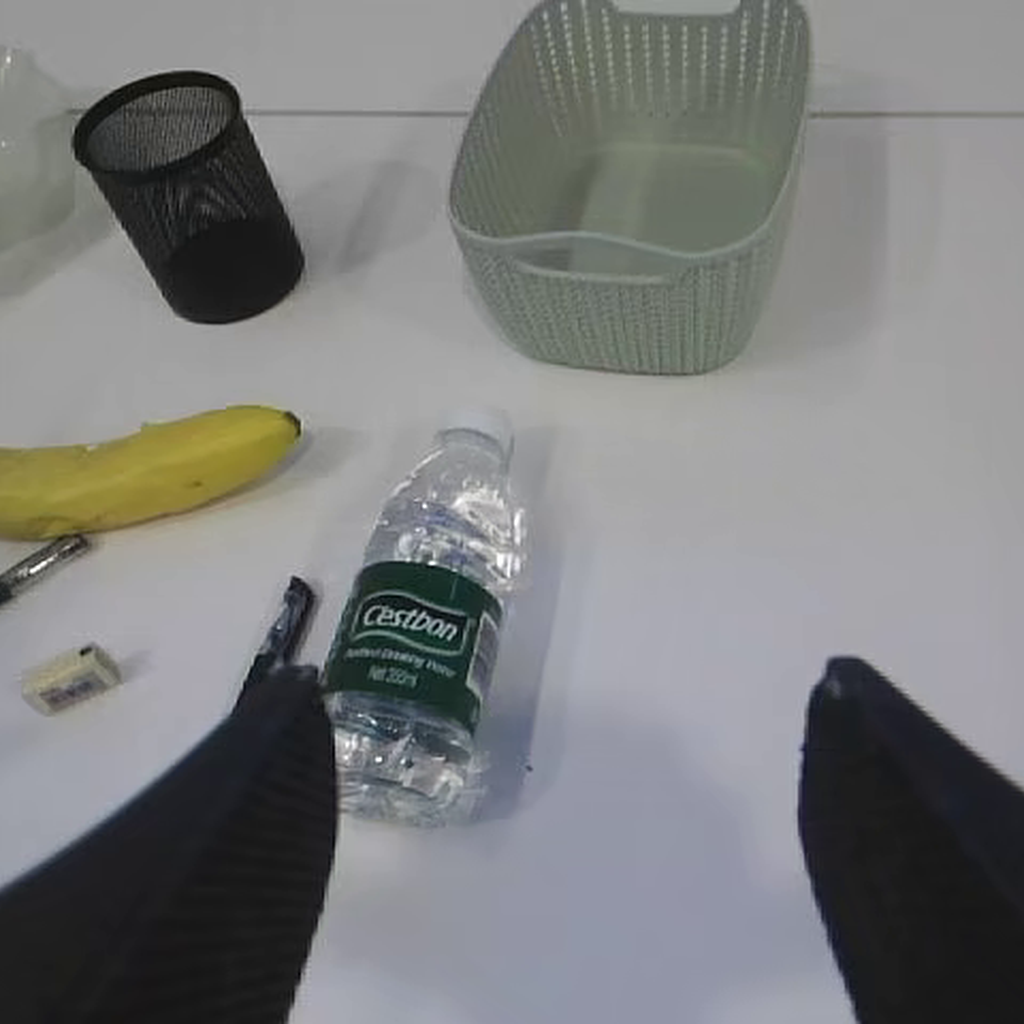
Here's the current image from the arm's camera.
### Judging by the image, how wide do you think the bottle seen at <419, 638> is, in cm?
5.8 cm

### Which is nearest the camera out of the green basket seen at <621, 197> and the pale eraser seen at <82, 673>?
the pale eraser

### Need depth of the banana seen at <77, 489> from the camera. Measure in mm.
467 mm

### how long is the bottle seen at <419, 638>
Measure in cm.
16.6 cm

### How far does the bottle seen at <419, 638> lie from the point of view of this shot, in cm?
37.4 cm

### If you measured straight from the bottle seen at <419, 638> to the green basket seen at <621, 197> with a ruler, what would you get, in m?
0.313 m

